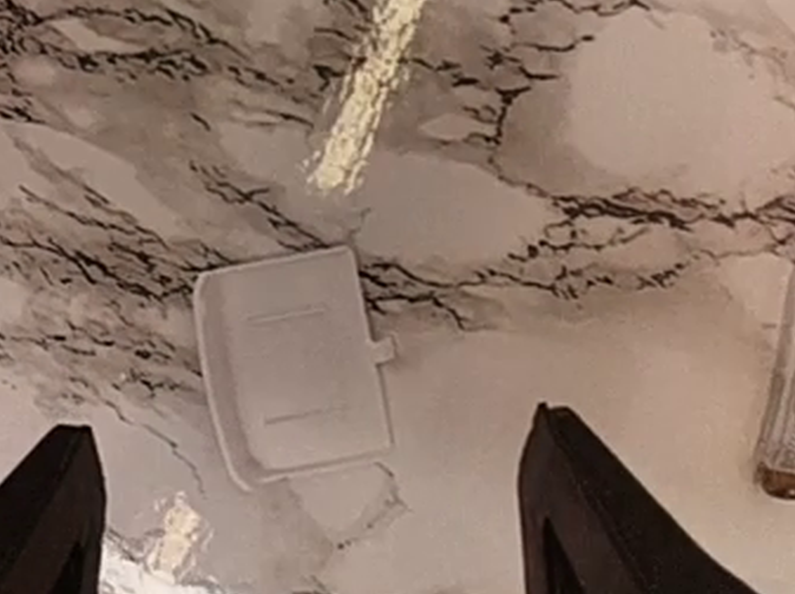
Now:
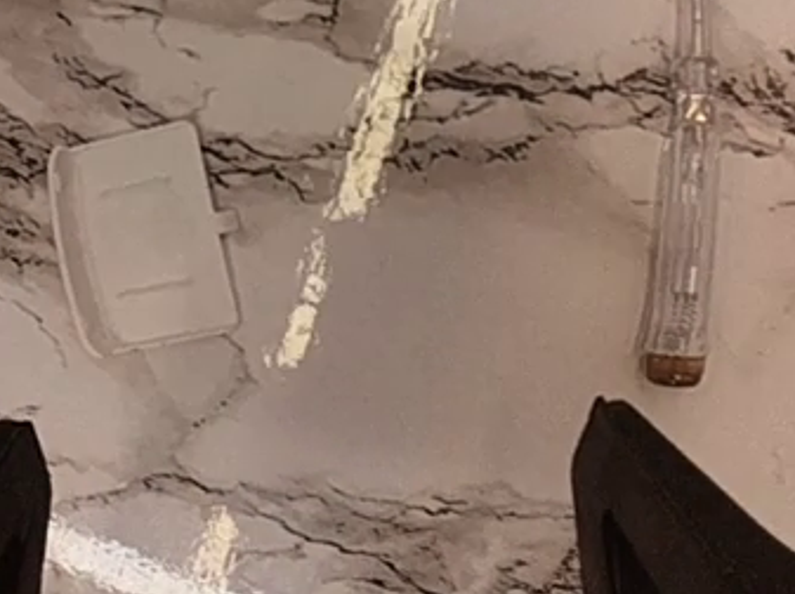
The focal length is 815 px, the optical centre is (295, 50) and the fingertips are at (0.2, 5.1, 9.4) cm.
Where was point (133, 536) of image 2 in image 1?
out of view
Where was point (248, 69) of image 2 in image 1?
[409, 190]
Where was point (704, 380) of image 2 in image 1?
out of view
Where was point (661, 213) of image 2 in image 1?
[787, 337]
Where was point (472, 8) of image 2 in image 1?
[632, 132]
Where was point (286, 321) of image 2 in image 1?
[438, 446]
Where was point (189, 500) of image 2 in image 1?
out of view
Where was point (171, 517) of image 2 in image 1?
out of view
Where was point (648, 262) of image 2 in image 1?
[770, 382]
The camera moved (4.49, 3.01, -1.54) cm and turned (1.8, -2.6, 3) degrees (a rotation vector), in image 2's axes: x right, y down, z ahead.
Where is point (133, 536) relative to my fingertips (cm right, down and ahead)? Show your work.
In image 1: out of view, so can't triangulate
Estimated depth: about 16.2 cm
Right of the camera: about -3.7 cm
Down from the camera: about 11.2 cm
From the fingertips = (right, down, depth) - fingertips = (-3.7, 11.2, 16.2) - (0.2, 5.1, 9.4) = (-3.9, 6.1, 6.8) cm
Between the fingers? no
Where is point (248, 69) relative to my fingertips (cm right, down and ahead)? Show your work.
In image 1: (409, 190)
Lens distortion: small
Without the rotation = (409, 190) rotated by (-1.8, 2.6, -3) degrees = (456, 210)
Disparity in x = 456 - 248 = 208 px
Pixels from centre = 456 - 295 = 161 px
Depth = (focal length * move right - pixels from centre * move ahead) / disparity = (815 * 4.49 - 161 * (-1.54)) / 208 = (3659.35 - (-247.94)) / 208 = 3907.29 / 208 = 18.8 cm
Right of the camera = (x - centre x) * depth / focal length = (248 - 295) * 18.8 / 815 = -1.1 cm
Down from the camera = (y - centre y) * depth / focal length = (69 - 50) * 18.8 / 815 = 0.4 cm
From the fingertips = (right, down, depth) - fingertips = (-1.1, 0.4, 18.8) - (0.2, 5.1, 9.4) = (-1.3, -4.7, 9.4) cm
Between the fingers? no
